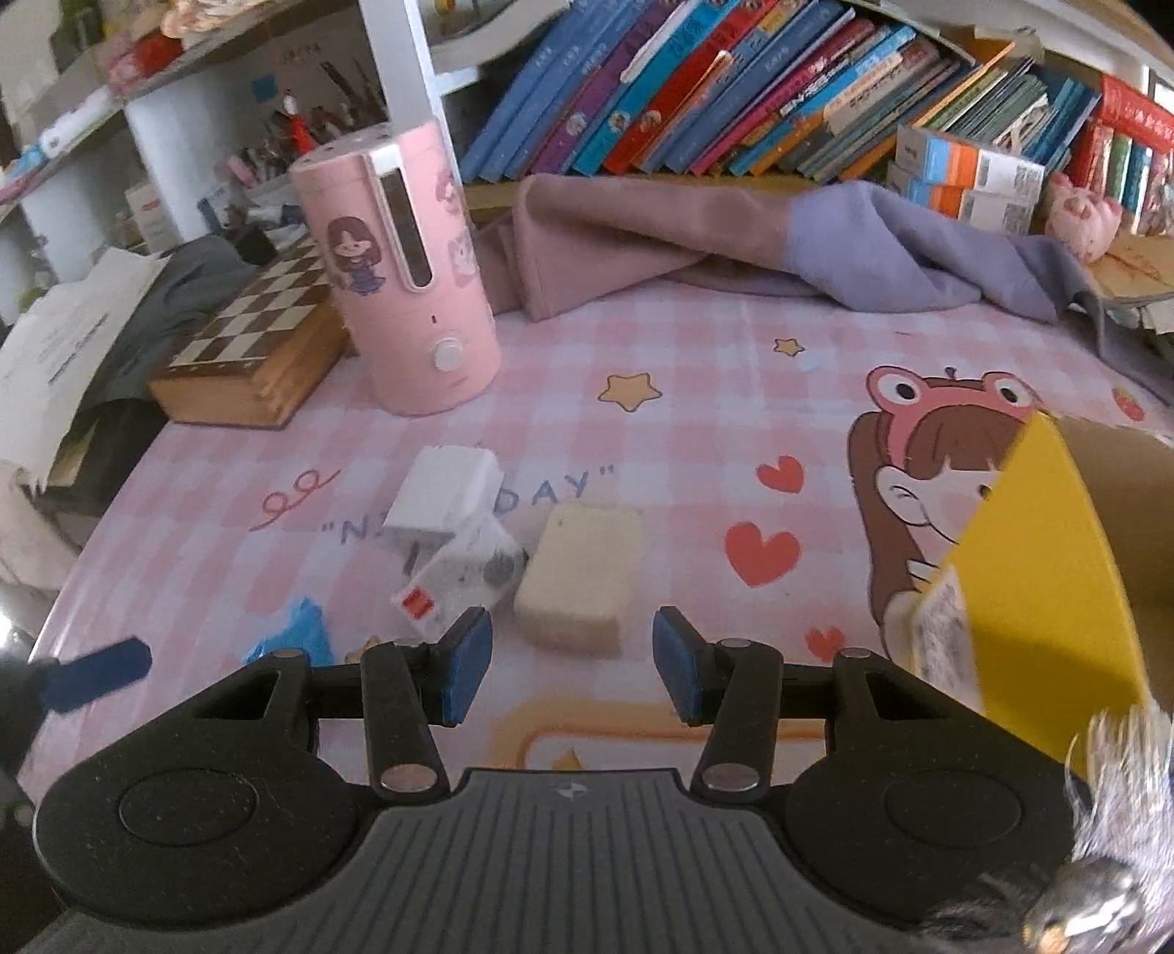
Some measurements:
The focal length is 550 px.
Q: If the beige rectangular block located at column 577, row 591 is to end up where the pink humidifier is now, must it go left or right in the camera view? Return JSON.
A: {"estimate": "left"}
Q: If the beige rectangular block located at column 577, row 591 should be pushed toward the pink humidifier, do the fingers go on its right or left side in the camera image? Return JSON.
A: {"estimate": "right"}
